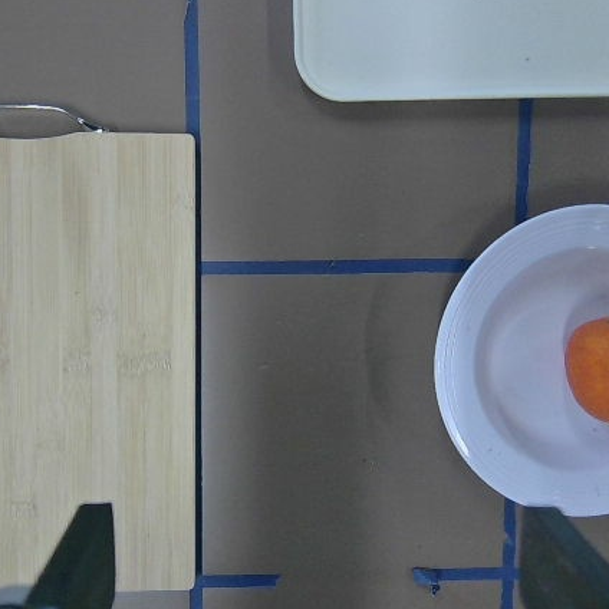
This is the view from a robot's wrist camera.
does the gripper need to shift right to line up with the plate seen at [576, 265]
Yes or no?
Yes.
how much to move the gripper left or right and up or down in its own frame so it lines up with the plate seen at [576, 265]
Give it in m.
0.213 m to the right, then 0.041 m up.
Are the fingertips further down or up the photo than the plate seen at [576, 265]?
Down.
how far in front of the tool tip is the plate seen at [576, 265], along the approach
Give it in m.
0.322 m.
